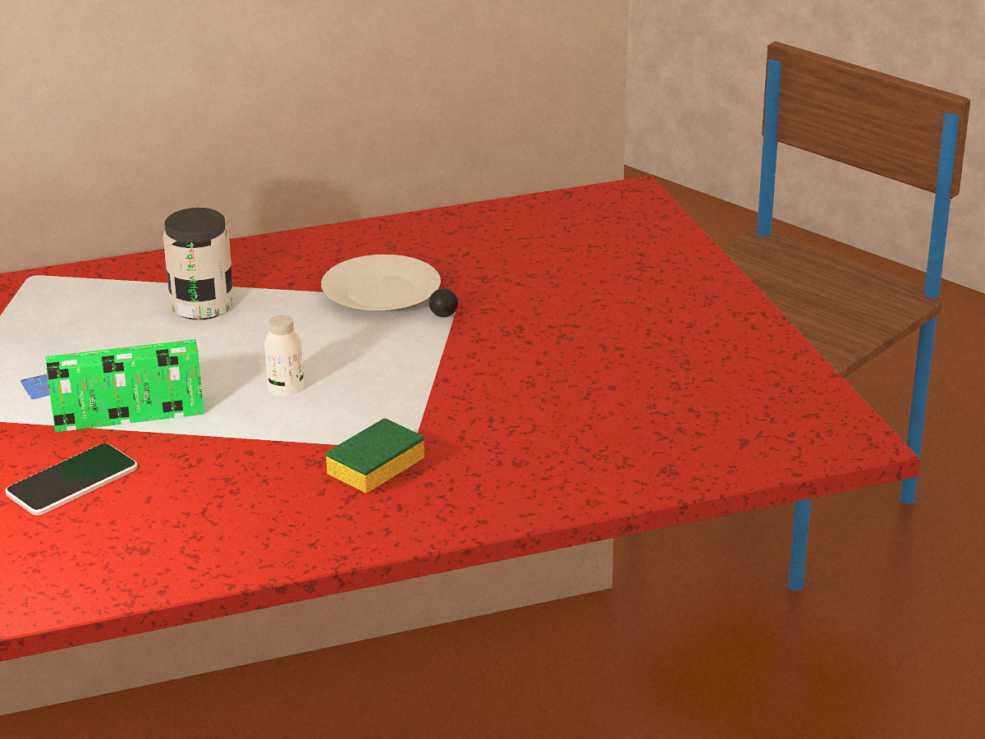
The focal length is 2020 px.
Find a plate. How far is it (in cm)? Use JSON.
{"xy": [380, 282], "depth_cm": 284.3}
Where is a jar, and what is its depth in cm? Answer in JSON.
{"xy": [198, 263], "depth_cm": 271.1}
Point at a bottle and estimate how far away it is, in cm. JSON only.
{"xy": [283, 357], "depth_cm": 255.6}
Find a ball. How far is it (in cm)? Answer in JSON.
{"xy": [443, 302], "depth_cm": 273.6}
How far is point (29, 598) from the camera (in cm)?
222.0
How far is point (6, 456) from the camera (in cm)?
246.8
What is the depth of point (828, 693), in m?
3.466
